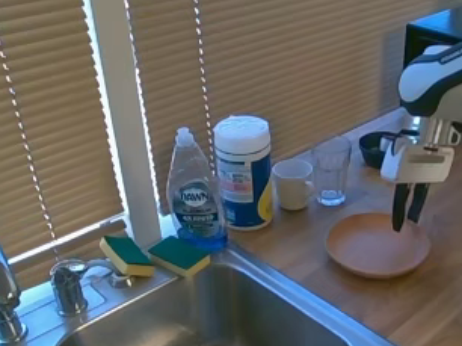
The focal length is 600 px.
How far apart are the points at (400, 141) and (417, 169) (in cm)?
7.6
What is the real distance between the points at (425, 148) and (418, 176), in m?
0.053
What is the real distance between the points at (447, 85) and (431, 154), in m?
0.238
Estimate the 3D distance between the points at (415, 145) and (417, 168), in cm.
4.8
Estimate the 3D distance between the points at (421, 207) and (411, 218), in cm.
3.0
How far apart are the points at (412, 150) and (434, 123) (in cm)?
6.2
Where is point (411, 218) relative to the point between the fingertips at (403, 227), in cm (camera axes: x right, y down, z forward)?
1.8, -1.7, 1.8
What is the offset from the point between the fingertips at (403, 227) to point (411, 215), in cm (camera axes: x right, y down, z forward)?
1.8, -2.3, 1.8
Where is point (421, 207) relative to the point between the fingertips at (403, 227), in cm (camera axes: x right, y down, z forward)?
3.7, -3.8, 0.9
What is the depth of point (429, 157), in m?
1.145
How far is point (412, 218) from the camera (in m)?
1.193
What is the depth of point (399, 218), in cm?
113.7
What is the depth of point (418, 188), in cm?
118.1
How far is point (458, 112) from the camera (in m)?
1.000
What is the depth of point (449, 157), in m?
1.192
